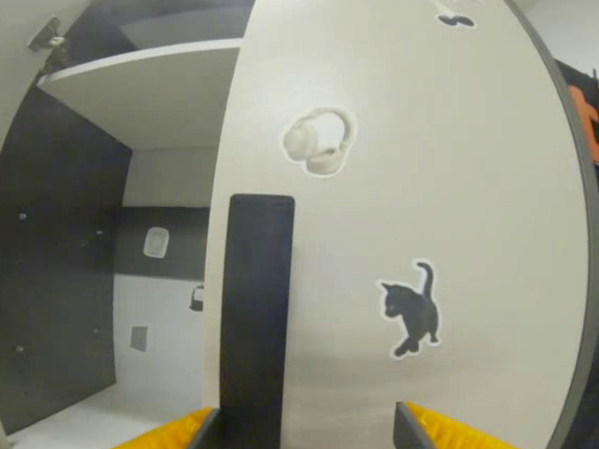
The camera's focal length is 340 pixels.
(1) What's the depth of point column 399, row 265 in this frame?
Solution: About 0.175m.
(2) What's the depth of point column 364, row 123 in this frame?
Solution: About 0.192m.
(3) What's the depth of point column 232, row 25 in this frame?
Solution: About 0.424m.
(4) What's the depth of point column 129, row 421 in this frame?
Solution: About 0.308m.
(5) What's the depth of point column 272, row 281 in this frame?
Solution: About 0.140m.
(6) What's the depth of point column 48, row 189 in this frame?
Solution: About 0.322m.
